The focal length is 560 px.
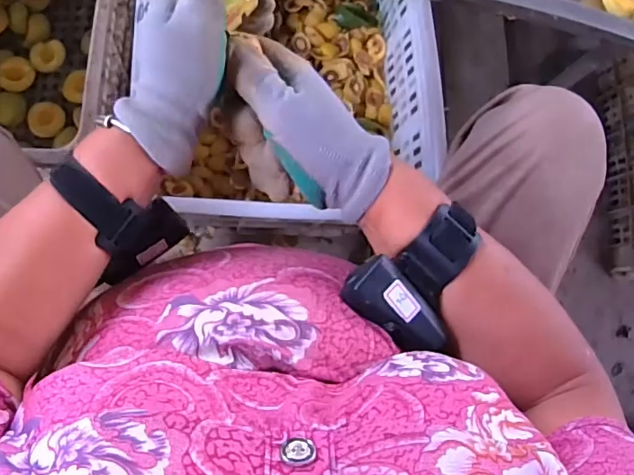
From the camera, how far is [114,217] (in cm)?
32.5

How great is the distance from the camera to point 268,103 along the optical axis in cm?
33.1

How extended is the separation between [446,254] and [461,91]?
2.242 ft

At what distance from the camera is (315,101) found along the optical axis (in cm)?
33.5

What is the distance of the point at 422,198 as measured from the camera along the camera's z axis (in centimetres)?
34.6

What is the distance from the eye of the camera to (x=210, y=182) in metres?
0.726

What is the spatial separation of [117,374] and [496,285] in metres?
0.231

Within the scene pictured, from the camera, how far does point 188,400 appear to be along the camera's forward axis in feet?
0.763

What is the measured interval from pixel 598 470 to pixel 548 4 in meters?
0.418

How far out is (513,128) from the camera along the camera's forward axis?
0.461 m

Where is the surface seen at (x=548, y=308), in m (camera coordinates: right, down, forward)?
(0.151, 0.046, 0.333)

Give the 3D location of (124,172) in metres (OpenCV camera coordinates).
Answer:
(-0.117, -0.040, 0.322)

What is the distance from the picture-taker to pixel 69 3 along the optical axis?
86.1 cm

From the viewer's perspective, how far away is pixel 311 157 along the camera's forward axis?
33.3cm

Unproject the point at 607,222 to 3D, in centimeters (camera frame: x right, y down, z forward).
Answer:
(59.8, -2.1, 101.7)
